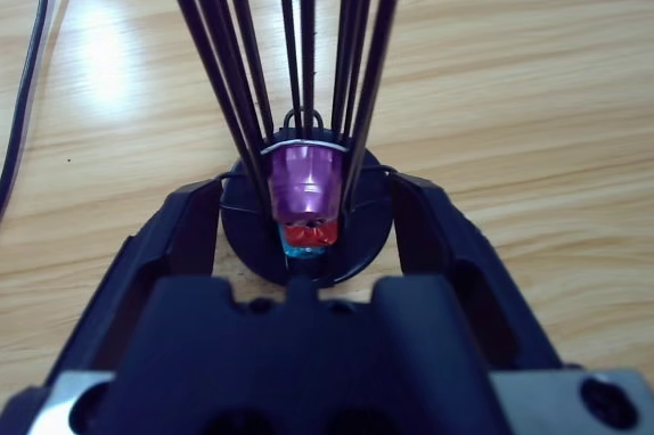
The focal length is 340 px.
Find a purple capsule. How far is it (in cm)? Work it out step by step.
Pixel: (305, 179)
Opposite edges: (305, 144), (305, 222)
Apparent span = 222 − 144 = 78 px
True span ≈ 2.7 cm
Distance from the camera = focal length × true span / apparent span = 340 × 2.7 / 78 = 11.8 cm
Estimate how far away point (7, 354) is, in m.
0.192
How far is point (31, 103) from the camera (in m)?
0.263
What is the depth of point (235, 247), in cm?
20.7
